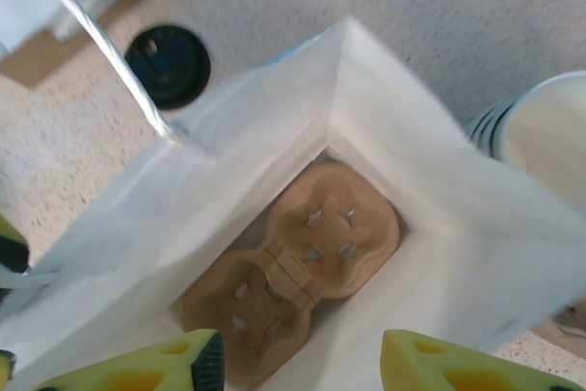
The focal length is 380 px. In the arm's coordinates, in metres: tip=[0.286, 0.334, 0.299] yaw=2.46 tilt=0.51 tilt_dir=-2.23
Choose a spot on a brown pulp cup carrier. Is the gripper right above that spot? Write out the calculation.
Brown pulp cup carrier: pixel (333, 227)
Spot straight below the gripper: (302, 260)
Error right in the picture ≈ 0.030 m
Error up in the picture ≈ 0.030 m
Picture right, in the arm's axes = (cos(yaw), sin(yaw)) = (cos(2.46), sin(2.46)) = (-0.777, 0.630)
Picture up, in the arm's axes = (-sin(yaw), cos(yaw)) = (-0.630, -0.777)
Move = error right × picture right + error up × picture up = 0.030 × (-0.777, 0.630) + 0.030 × (-0.630, -0.777) = (-0.042, -0.004) m
Goal = tip + move = (0.286, 0.334) + (-0.042, -0.004) = (0.244, 0.330) m
Distance to move = √((-0.042)² + (-0.004)²) = 0.042 m
Lined up (within 0.02 m)? 0.042 ≥ 0.02, so no
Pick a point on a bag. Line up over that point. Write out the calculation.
Bag: pixel (193, 197)
Spot straight below the gripper: (302, 260)
Error right in the picture ≈ -0.052 m
Error up in the picture ≈ 0.044 m
Picture right, in the arm's axes = (cos(yaw), sin(yaw)) = (cos(2.46), sin(2.46)) = (-0.777, 0.630)
Picture up, in the arm's axes = (-sin(yaw), cos(yaw)) = (-0.630, -0.777)
Move = error right × picture right + error up × picture up = -0.052 × (-0.777, 0.630) + 0.044 × (-0.630, -0.777) = (0.013, -0.067) m
Goal = tip + move = (0.286, 0.334) + (0.013, -0.067) = (0.299, 0.267) m
Distance to move = √(0.013² + (-0.067)²) = 0.068 m
Lined up already (within 0.02 m)? 0.068 ≥ 0.02, so no
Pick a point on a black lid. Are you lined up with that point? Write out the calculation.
Black lid: pixel (168, 57)
Spot straight below the gripper: (302, 260)
Error right in the picture ≈ -0.133 m
Error up in the picture ≈ 0.199 m
Picture right, in the arm's axes = (cos(yaw), sin(yaw)) = (cos(2.46), sin(2.46)) = (-0.777, 0.630)
Picture up, in the arm's axes = (-sin(yaw), cos(yaw)) = (-0.630, -0.777)
Move = error right × picture right + error up × picture up = -0.133 × (-0.777, 0.630) + 0.199 × (-0.630, -0.777) = (-0.022, -0.238) m
Goal = tip + move = (0.286, 0.334) + (-0.022, -0.238) = (0.264, 0.096) m
Distance to move = √((-0.022)² + (-0.238)²) = 0.239 m
Lined up (within 0.02 m)? 0.239 ≥ 0.02, so no
